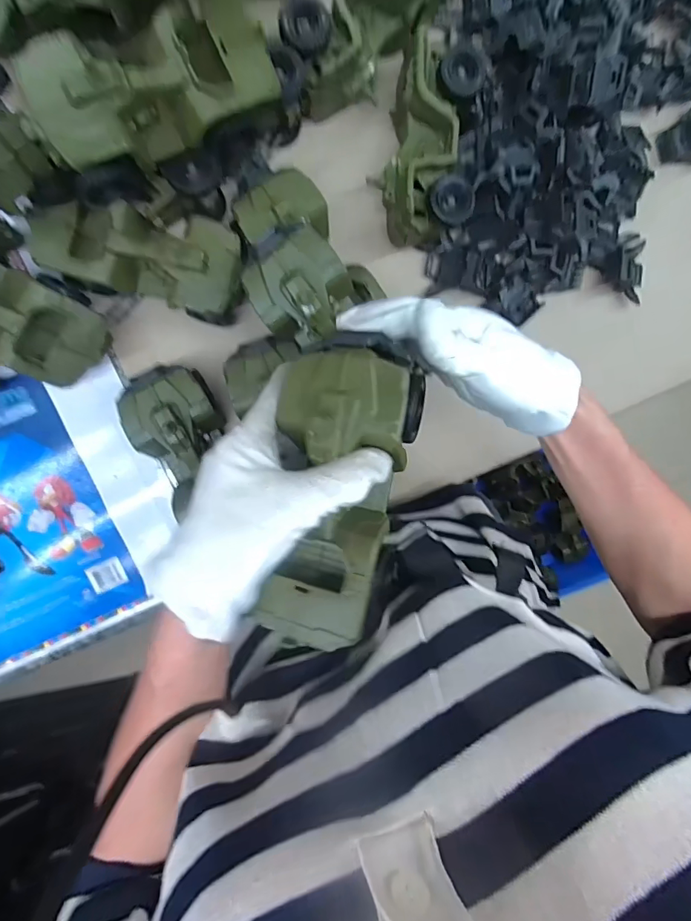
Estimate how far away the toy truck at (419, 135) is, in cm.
45.8
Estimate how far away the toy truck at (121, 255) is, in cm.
42.5
